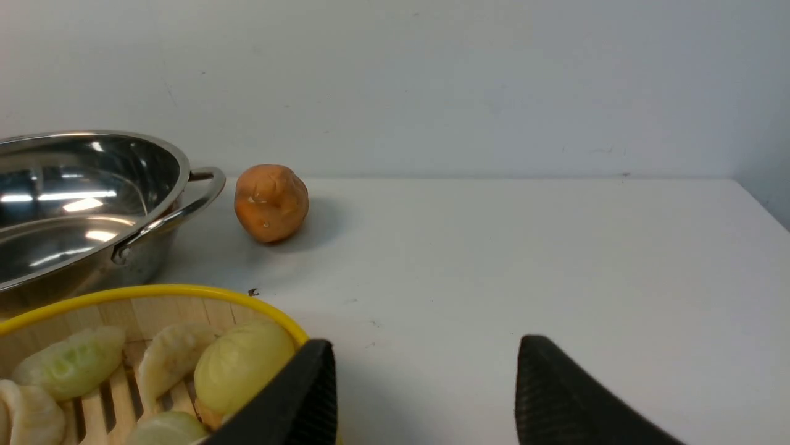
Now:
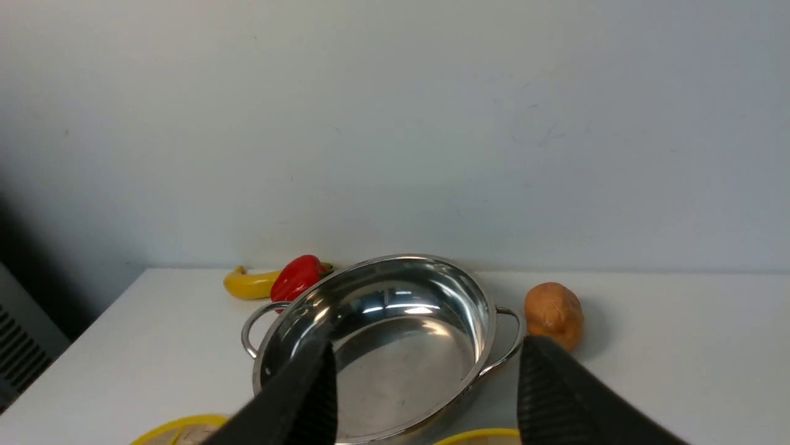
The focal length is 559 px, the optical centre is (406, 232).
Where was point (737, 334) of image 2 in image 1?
[474, 222]
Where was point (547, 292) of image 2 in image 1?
[263, 165]
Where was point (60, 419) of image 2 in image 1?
out of view
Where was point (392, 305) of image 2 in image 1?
[47, 194]
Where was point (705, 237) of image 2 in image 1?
[447, 131]
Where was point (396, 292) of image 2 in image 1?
[57, 173]
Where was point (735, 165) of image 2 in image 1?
[476, 35]
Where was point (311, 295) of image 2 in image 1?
out of view
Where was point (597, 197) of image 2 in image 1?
[334, 72]
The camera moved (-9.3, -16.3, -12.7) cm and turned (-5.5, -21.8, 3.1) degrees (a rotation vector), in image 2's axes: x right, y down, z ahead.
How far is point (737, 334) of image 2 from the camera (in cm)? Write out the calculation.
Same point in image 1: (474, 222)
Lens distortion: small
With the camera's turn undone = (474, 222) rotated by (5.5, 21.8, -3.1) degrees = (712, 152)
Parallax in y = 152 - 334 = -182 px
Pixels from centre = 152 - 232 = -80 px
Depth = (focal length * move down - pixels from centre * move ahead) / parallax = (559 * (-16.3) - (-80) * (-12.7)) / (-182) = (-9111.7 - 1016) / (-182) = -10127.7 / (-182) = 55.6 cm
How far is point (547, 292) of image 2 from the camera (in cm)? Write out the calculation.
Same point in image 1: (263, 165)
Lens distortion: small
With the camera's turn undone = (263, 165) rotated by (5.5, 21.8, -3.1) degrees = (474, 114)
Parallax in y = 114 - 292 = -178 px
Pixels from centre = 114 - 232 = -118 px
Depth = (focal length * move down - pixels from centre * move ahead) / parallax = (559 * (-16.3) - (-118) * (-12.7)) / (-178) = (-9111.7 - 1498.6) / (-178) = -10610.3 / (-178) = 59.6 cm
